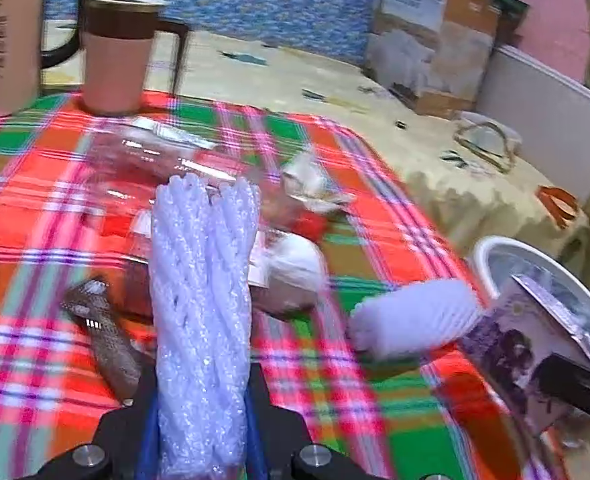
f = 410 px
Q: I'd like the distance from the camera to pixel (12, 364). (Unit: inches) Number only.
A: 6
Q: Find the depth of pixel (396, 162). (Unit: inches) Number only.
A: 31
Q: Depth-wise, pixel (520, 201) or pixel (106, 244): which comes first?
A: pixel (106, 244)
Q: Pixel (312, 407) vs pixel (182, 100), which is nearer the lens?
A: pixel (312, 407)
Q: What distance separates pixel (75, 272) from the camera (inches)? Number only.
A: 8
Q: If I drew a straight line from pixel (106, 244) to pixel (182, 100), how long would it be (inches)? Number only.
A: 13
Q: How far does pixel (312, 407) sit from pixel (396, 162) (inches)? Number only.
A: 26
